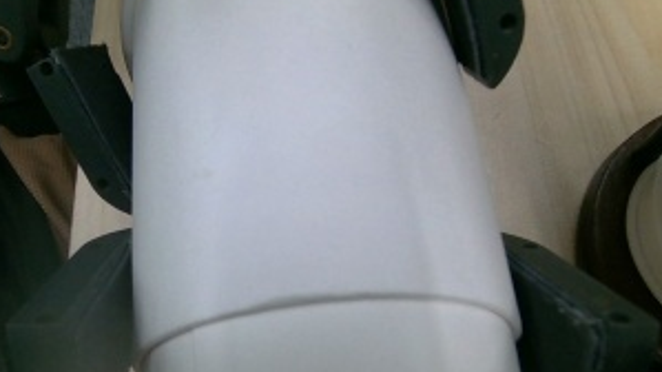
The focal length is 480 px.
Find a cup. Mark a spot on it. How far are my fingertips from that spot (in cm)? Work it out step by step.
Where the fingertips would meet: at (302, 257), depth ≈ 11.2 cm
Cup: at (306, 187), depth ≈ 6.1 cm
Forward = object depth − fingertip depth = 6.1 − 11.2 = -5.1 cm
Right of the fingertips ≈ -0.4 cm
Down from the fingertips ≈ -1.2 cm
Straight-line distance = √(forward² + right² + down²) = √((-5.1)² + (-0.4)² + (-1.2)²) = 5.3 cm
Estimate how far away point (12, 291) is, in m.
0.267
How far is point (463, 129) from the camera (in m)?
0.074
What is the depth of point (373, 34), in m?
0.071
